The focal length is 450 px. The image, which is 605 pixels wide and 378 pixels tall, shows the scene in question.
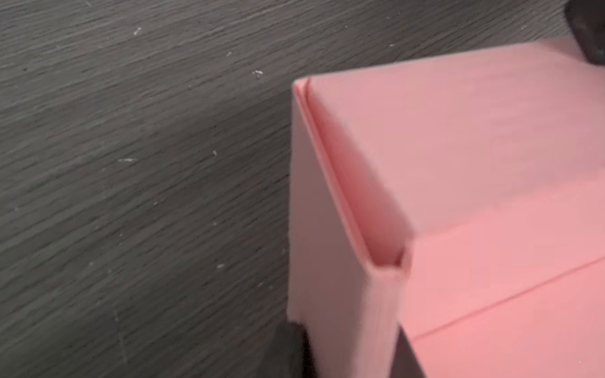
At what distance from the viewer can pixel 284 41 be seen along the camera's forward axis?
200 millimetres

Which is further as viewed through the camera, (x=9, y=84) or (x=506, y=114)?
(x=9, y=84)

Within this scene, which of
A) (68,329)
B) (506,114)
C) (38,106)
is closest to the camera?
(506,114)

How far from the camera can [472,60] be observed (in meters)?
0.087

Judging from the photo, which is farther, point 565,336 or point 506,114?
point 565,336

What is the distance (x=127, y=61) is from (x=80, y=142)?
37mm

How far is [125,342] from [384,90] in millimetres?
111

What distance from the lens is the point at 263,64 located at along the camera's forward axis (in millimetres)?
193

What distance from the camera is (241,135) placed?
0.179m

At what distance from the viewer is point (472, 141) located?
72 mm

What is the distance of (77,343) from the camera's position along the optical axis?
0.146m

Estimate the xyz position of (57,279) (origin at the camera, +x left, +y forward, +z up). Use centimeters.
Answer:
(7.3, 15.0, -2.4)

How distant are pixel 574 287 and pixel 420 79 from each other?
0.411 feet

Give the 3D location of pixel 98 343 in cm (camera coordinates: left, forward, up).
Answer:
(5.8, 14.6, -4.0)

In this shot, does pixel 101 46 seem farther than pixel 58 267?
Yes

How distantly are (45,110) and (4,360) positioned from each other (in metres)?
0.076

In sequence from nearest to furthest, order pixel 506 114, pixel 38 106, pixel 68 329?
1. pixel 506 114
2. pixel 68 329
3. pixel 38 106

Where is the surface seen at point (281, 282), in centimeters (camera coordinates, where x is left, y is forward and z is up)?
(0.6, 16.1, -2.8)

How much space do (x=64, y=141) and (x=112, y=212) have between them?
0.032 m

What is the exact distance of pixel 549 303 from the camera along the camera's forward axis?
0.533 ft

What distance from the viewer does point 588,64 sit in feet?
0.305

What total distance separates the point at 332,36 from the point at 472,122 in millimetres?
144

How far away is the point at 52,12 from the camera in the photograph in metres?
0.185
